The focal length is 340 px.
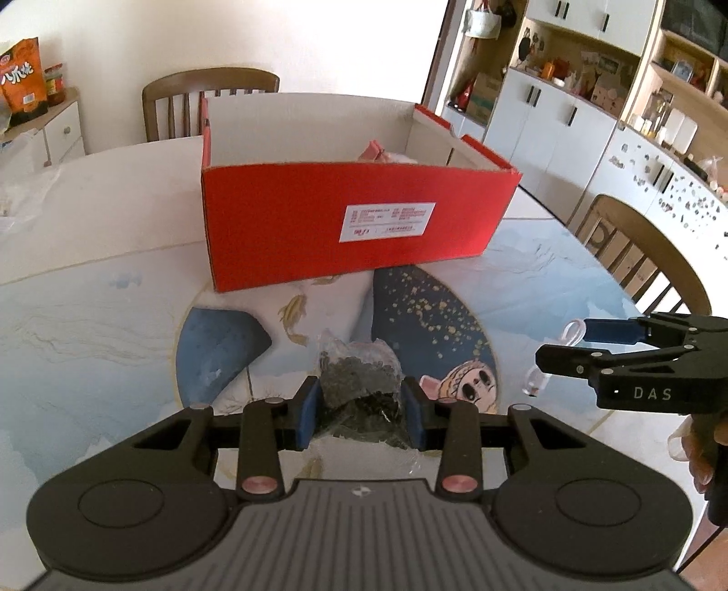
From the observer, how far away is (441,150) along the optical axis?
1.245 ft

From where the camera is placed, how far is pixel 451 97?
8.422 ft

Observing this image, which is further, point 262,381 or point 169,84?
point 169,84

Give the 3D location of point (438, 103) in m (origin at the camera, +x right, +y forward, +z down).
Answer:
(0.704, 2.635, -1.798)

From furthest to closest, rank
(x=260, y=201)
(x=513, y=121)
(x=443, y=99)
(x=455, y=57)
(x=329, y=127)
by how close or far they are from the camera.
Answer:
(x=443, y=99)
(x=455, y=57)
(x=513, y=121)
(x=329, y=127)
(x=260, y=201)

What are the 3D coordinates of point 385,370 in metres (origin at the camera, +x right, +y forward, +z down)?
(0.011, 0.146, 0.029)

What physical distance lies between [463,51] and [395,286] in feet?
10.056

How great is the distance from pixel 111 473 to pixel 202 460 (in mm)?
26

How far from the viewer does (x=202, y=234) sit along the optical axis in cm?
30.2

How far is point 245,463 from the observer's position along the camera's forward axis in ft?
0.219

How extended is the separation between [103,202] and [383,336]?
36.4 centimetres

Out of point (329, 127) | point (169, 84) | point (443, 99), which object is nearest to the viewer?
point (329, 127)

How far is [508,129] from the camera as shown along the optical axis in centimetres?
210.4

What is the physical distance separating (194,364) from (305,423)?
0.472 feet

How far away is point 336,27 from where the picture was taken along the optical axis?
0.864 metres

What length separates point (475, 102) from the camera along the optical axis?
7.622ft

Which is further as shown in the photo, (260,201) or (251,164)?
(260,201)

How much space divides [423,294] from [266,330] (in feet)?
0.459

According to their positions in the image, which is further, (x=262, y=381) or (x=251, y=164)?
(x=262, y=381)

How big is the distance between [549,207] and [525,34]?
1.365 meters

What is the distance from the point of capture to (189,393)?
0.195m

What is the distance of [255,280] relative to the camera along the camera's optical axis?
0.859 ft

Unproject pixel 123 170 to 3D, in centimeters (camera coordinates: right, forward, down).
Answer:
(-33.5, 36.9, -18.8)
